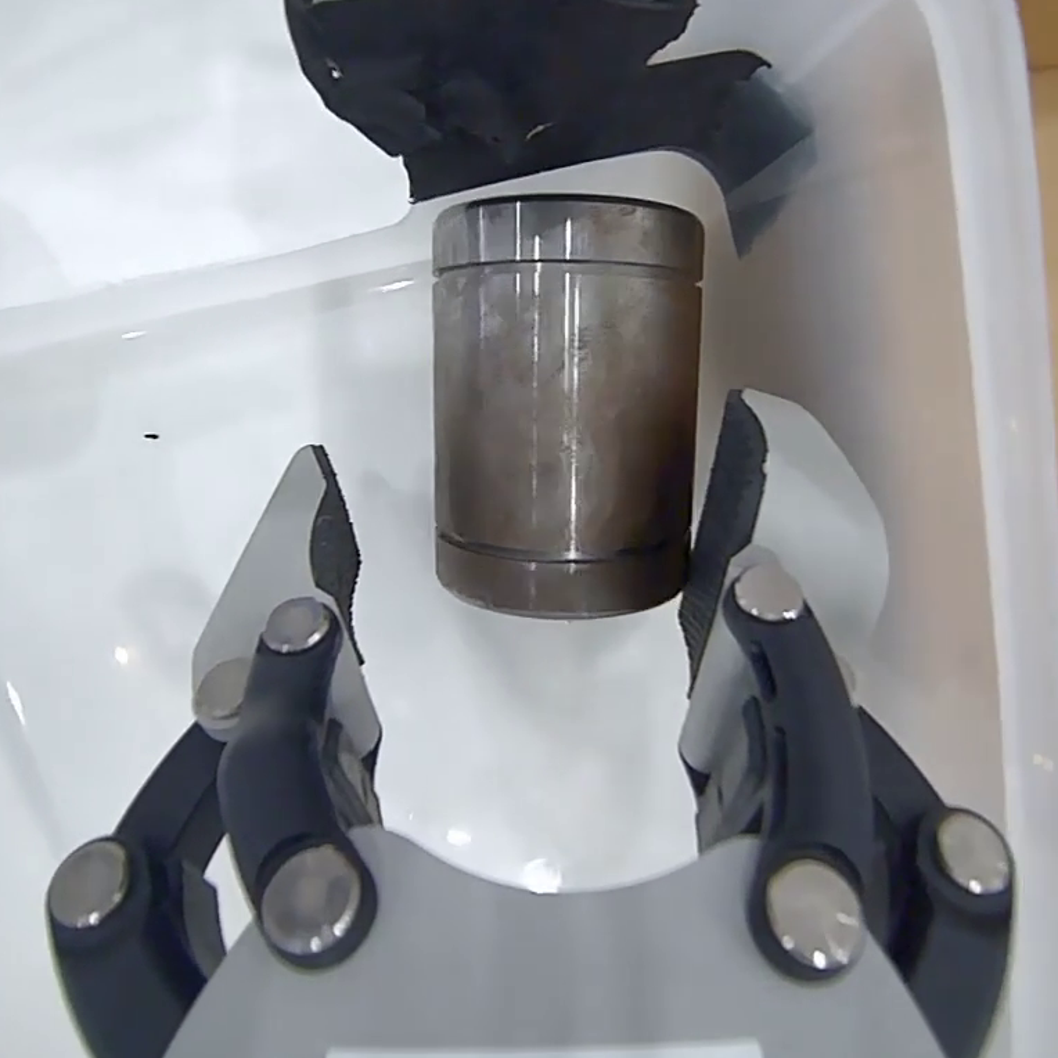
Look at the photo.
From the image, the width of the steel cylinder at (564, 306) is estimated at 4.6 centimetres.
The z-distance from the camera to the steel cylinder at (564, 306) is 10.6 centimetres.
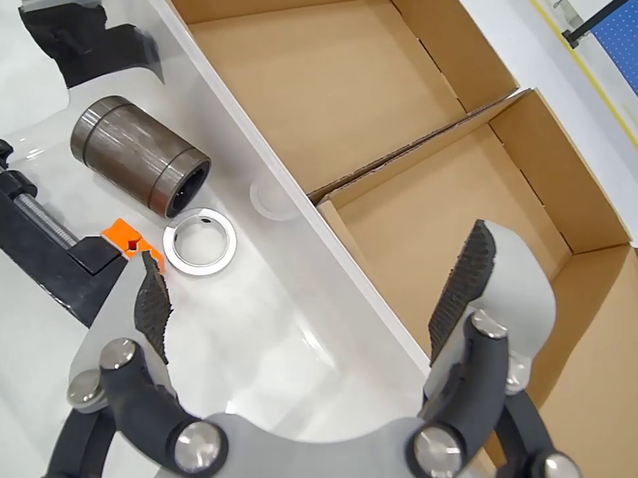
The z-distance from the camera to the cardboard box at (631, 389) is 27.7 centimetres.
